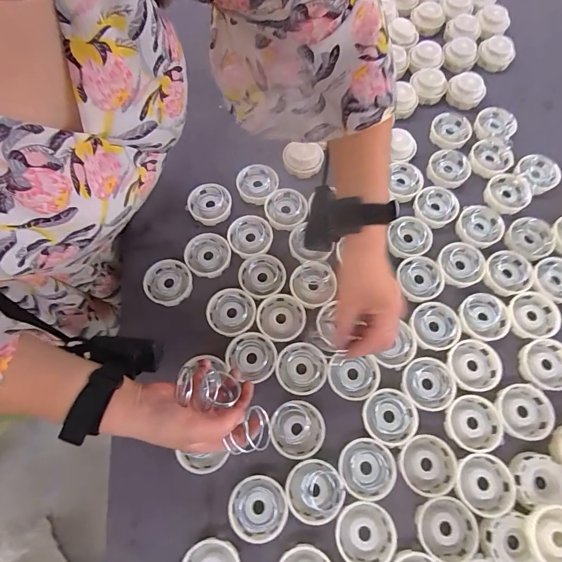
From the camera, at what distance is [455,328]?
48.2 cm

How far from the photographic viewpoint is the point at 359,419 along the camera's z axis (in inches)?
17.66

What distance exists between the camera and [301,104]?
0.360m

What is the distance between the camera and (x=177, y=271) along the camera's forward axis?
50.7 centimetres

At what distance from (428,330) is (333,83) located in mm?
313

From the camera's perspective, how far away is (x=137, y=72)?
27.0 cm

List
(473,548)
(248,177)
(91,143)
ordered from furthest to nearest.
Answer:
1. (248,177)
2. (473,548)
3. (91,143)

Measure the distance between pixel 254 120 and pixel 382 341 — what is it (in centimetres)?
26.3

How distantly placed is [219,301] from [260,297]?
5.3cm

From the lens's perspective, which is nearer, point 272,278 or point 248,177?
point 272,278

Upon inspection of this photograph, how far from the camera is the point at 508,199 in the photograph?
555mm

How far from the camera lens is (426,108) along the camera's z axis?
62.7 centimetres

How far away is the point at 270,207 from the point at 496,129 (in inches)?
15.12

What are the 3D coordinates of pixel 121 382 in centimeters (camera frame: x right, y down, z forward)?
(-14.4, 9.2, 34.1)

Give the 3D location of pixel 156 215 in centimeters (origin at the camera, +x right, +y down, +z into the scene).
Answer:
(-18.3, -9.7, 55.3)

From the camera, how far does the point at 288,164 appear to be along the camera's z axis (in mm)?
578

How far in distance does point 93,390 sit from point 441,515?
37.9cm

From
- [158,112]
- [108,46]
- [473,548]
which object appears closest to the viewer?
[108,46]

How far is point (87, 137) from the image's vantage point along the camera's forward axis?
0.884ft

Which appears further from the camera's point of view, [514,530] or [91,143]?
[514,530]

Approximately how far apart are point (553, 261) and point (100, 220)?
1.817ft

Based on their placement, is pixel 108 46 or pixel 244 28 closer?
pixel 108 46

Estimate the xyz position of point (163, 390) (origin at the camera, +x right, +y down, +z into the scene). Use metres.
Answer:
(-0.111, 0.104, 0.355)
